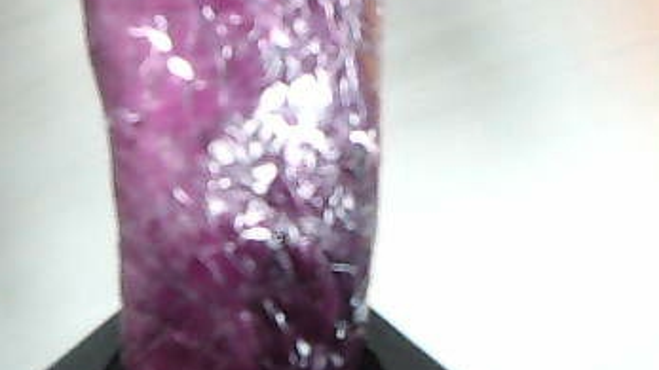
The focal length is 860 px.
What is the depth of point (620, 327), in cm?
33.7
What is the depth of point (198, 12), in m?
0.082
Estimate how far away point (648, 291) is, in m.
0.344
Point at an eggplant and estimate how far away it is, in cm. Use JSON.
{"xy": [232, 133], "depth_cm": 8.4}
